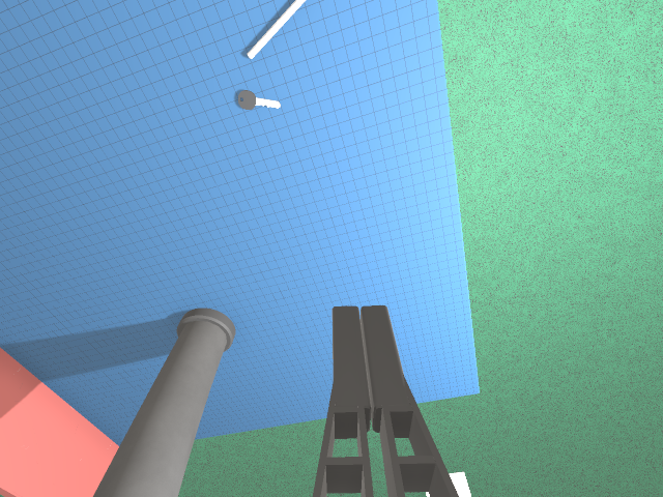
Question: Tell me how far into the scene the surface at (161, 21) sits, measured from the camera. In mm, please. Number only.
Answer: 320

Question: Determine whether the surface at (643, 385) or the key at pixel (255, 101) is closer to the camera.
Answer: key at pixel (255, 101)

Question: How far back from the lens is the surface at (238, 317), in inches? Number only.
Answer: 20.7

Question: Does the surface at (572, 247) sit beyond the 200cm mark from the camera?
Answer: No.

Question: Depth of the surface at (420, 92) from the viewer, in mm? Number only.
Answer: 350

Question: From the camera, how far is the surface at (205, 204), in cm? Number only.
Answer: 42.2

